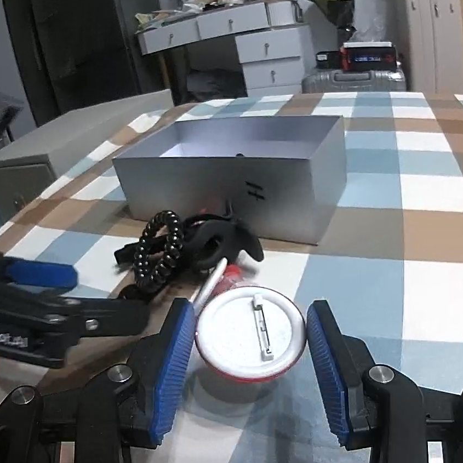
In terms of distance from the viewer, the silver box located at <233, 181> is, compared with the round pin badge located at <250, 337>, farther.
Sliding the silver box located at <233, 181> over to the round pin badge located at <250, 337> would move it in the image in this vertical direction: down.
